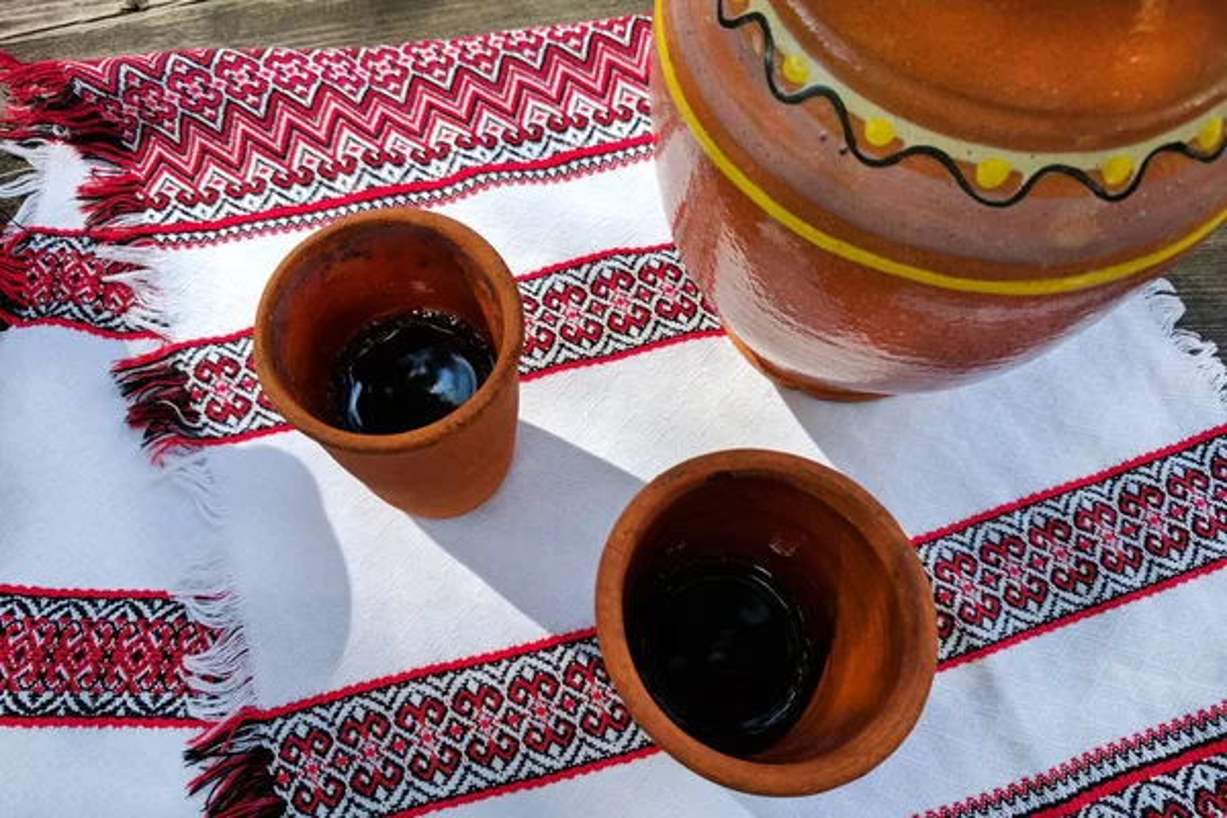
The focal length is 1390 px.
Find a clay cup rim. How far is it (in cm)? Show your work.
Pixel: (894, 565)
Endpoints: (649, 483), (890, 753)
Span in pixels = sqrt((890 - 649)**2 + (753 - 483)**2) = 362 px
Actual span ~ 7.4 cm
Distance from the camera = focal length * actual span / span in pixels = 1390 * 7.4 / 362 = 28.4 cm
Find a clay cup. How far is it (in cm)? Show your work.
Pixel: (825, 585)
Endpoints: (677, 467), (894, 749)
Span in pixels = sqrt((894 - 677)**2 + (749 - 467)**2) = 356 px
Actual span ~ 7.6 cm
Distance from the camera = focal length * actual span / span in pixels = 1390 * 7.6 / 356 = 29.7 cm
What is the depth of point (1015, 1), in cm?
23.8
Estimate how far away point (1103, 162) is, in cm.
24.6
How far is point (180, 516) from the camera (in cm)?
35.3
